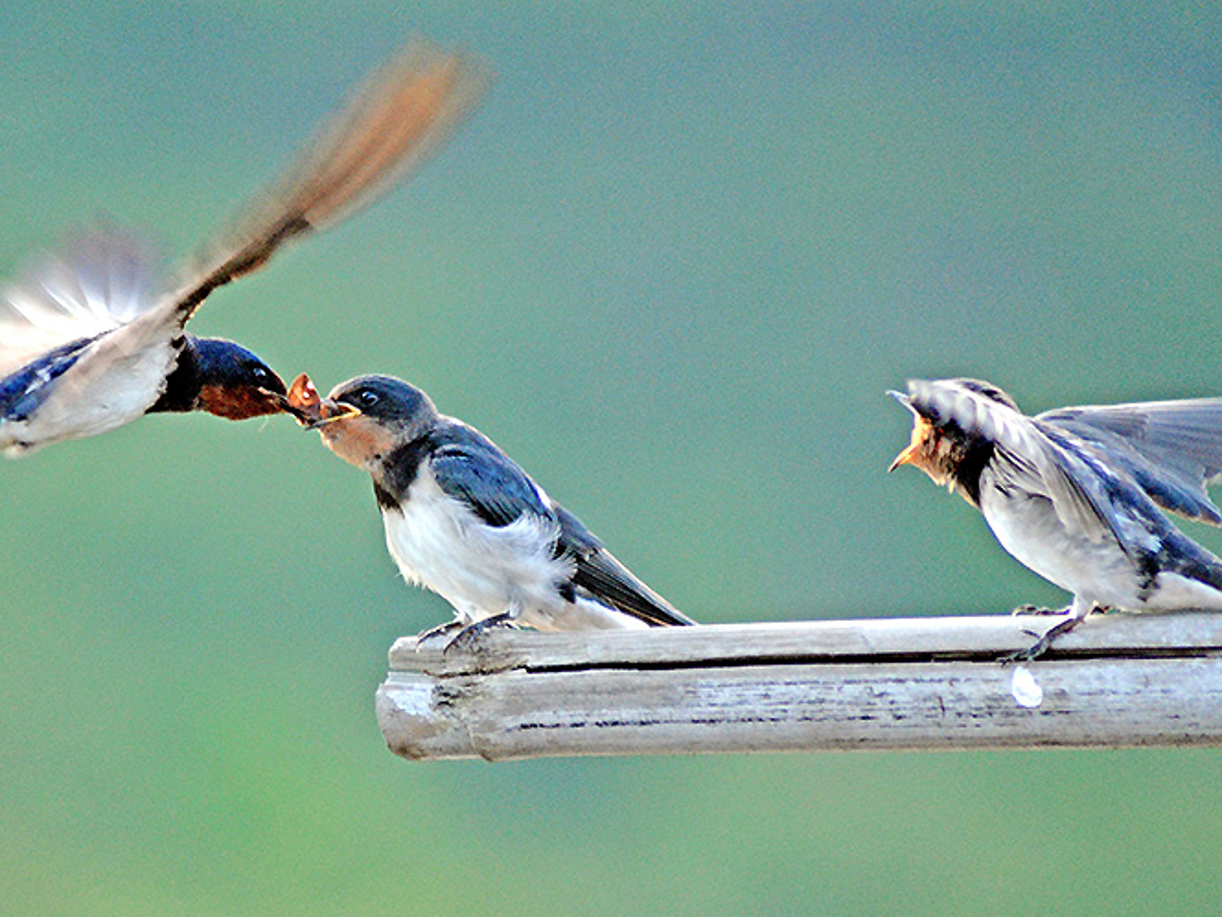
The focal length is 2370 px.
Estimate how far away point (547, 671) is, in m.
0.668
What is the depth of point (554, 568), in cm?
72.6
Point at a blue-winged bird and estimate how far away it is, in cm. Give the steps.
Pixel: (475, 518)
Opposite edges: (299, 378), (689, 625)
Span in pixels = sqrt((689 - 299)**2 + (625 - 378)**2) = 462 px
Actual span ~ 14.2 cm
Distance = focal length * actual span / span in pixels = 2370 * 14.2 / 462 = 72.8 cm
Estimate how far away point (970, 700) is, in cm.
63.4
